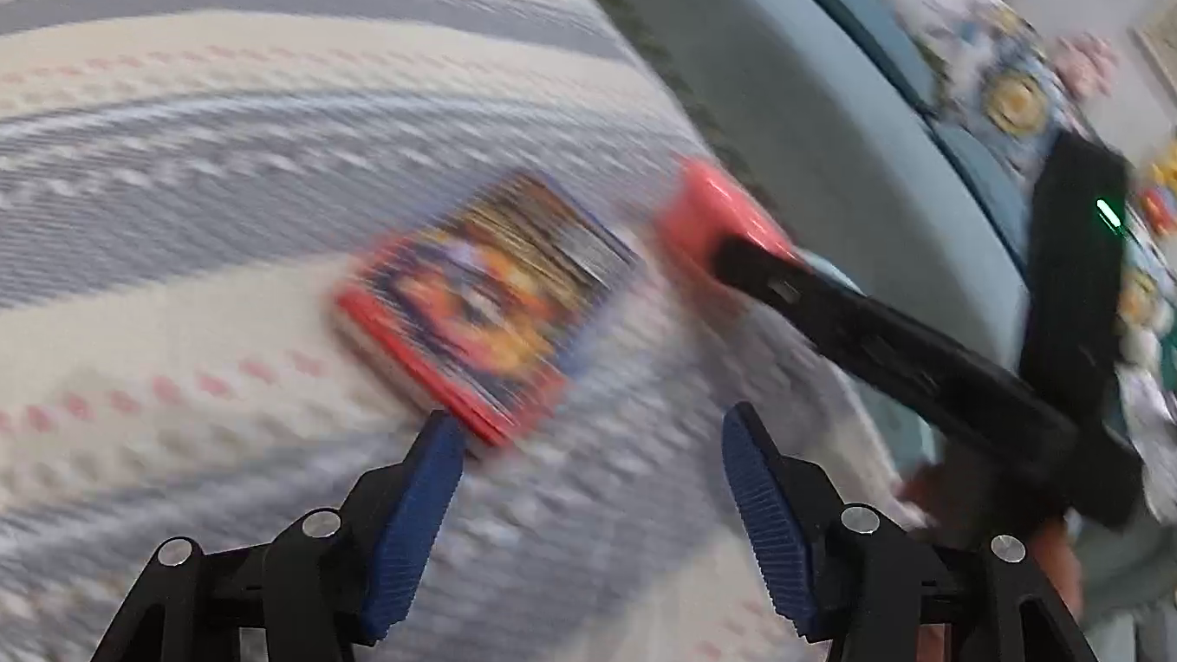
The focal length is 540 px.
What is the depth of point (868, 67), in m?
0.881
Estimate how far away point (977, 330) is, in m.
0.611
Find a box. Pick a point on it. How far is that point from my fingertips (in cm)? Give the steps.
Where the fingertips would meet: pixel (596, 424), depth ≈ 13.1 cm
Box: pixel (493, 293), depth ≈ 14.3 cm
Ahead = object depth - fingertip depth = 14.3 - 13.1 = 1.2 cm
Right of the fingertips ≈ -2.8 cm
Down from the fingertips ≈ -3.3 cm
Distance = √(ahead² + right² + down²) = √(1.2² + (-2.8)² + (-3.3)²) = 4.5 cm
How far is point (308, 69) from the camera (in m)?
0.170
